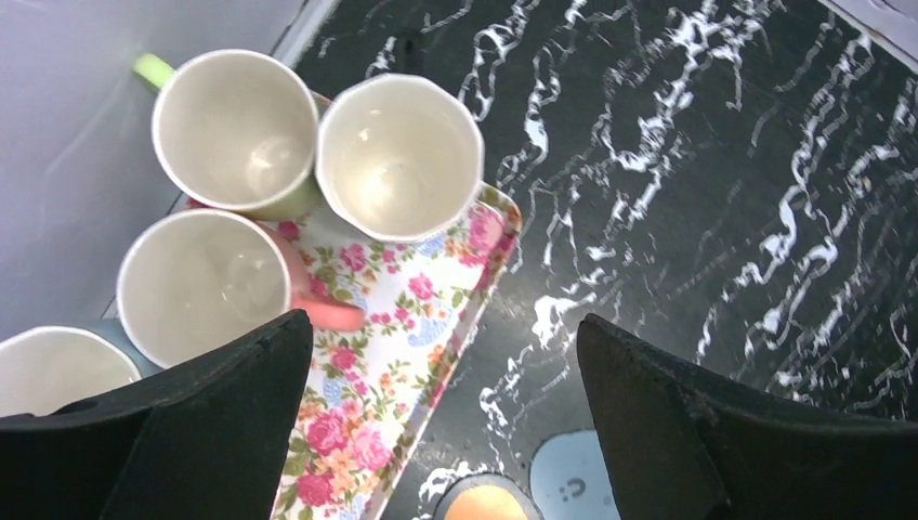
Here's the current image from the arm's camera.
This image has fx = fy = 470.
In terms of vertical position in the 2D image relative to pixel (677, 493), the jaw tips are further up.
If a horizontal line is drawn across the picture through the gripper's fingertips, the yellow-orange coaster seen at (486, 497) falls below it.
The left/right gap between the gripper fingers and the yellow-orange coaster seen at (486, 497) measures 29 millimeters right.
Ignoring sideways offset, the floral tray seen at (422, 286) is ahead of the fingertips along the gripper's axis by 125 millimeters.
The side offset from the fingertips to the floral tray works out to 18 millimeters left.
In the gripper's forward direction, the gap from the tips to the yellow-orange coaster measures 7 millimeters.
